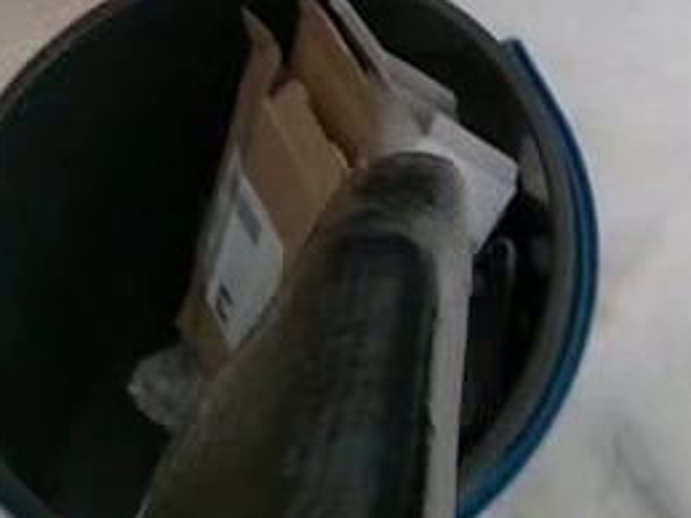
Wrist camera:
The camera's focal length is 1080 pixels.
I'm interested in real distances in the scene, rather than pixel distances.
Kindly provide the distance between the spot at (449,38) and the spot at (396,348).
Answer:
Just about 497 mm.
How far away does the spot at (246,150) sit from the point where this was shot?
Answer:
Looks like 618 mm.
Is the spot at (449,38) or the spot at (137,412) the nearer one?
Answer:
Should be the spot at (449,38).
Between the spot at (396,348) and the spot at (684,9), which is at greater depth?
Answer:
The spot at (684,9) lies farther out.
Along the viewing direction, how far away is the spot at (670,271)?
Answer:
That's 761 mm.
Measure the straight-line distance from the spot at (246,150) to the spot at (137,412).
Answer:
It comes to 164 mm.
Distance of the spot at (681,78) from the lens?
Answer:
Depth: 796 mm.
